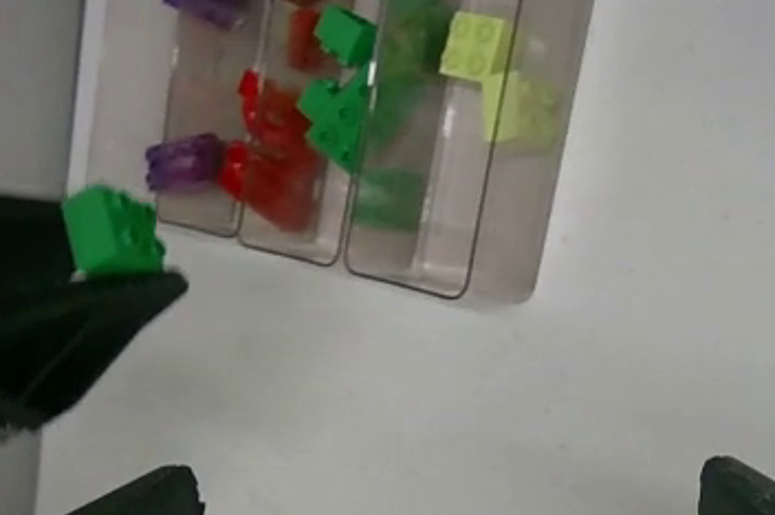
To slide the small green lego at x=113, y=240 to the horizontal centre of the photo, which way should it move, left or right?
right
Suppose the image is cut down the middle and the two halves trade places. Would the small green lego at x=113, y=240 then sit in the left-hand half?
no
